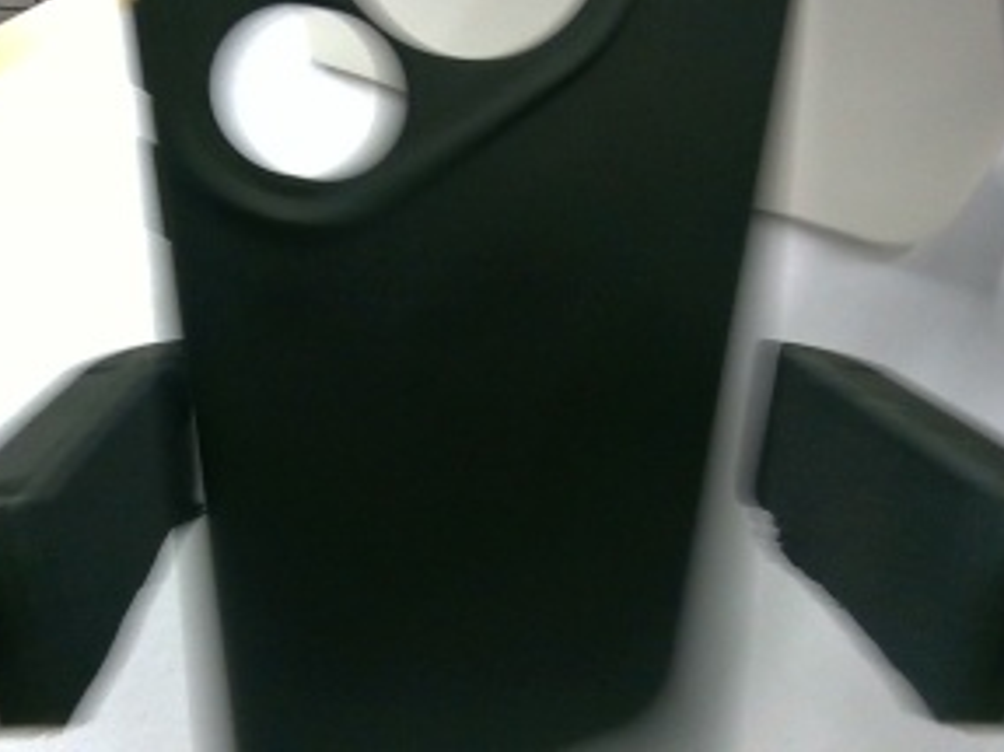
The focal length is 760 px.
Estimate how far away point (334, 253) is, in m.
0.086
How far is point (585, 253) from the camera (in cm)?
8.8
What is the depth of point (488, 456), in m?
0.092
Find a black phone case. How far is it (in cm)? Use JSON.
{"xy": [456, 306], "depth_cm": 8.9}
